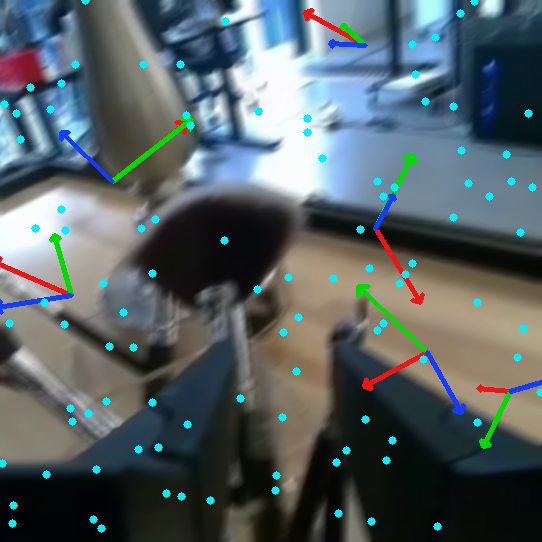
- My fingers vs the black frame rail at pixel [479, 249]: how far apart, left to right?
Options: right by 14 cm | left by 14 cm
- right by 14 cm
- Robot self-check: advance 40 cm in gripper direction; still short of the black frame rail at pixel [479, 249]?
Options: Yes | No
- No
